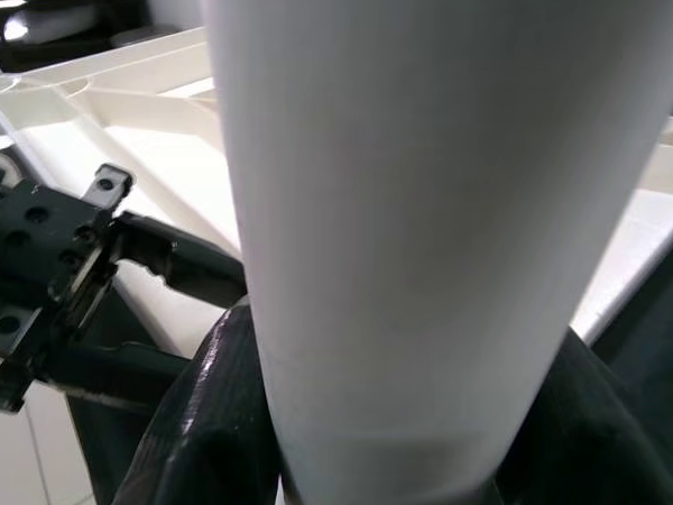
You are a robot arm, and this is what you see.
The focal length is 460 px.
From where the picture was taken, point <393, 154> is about 0.047 meters away.
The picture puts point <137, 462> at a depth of 0.055 meters.
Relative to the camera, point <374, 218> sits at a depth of 0.051 meters.
